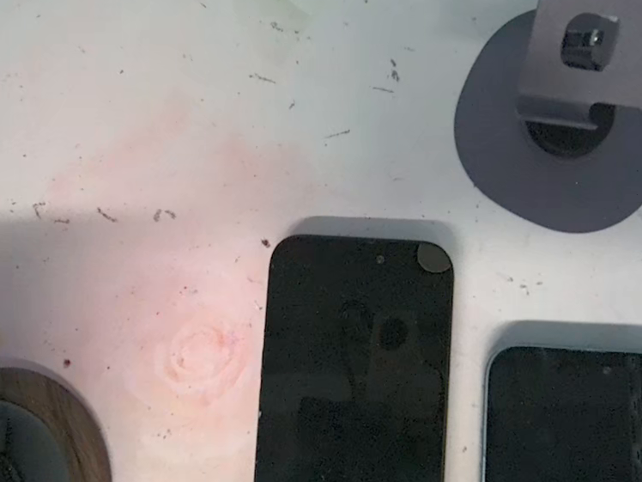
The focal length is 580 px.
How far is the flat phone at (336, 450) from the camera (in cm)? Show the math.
Actual size: about 7.2 cm
Edges: (256, 446), (444, 457)
Apparent size = sqrt((444 - 256)^2 + (457 - 446)^2) = 188 px
Distance from the camera = focal length * actual size / apparent size = 580 * 7.2 / 188 = 22.2 cm
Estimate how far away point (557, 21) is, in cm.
16.5
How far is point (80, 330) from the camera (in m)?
0.245
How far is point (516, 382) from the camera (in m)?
0.217
